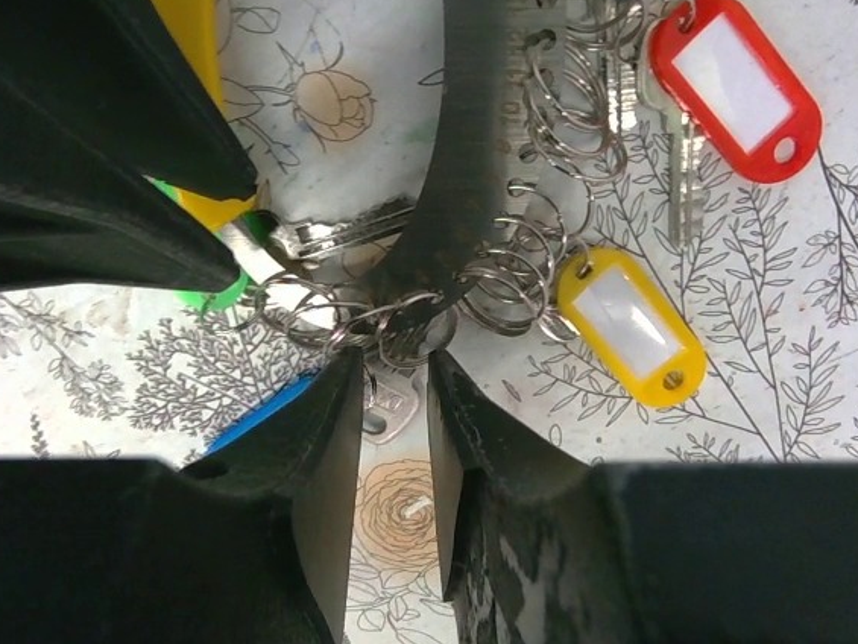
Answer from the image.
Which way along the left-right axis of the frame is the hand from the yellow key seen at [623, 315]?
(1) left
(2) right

(1) left

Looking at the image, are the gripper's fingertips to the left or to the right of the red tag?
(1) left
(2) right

(1) left

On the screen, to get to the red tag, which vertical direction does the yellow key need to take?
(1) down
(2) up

(2) up

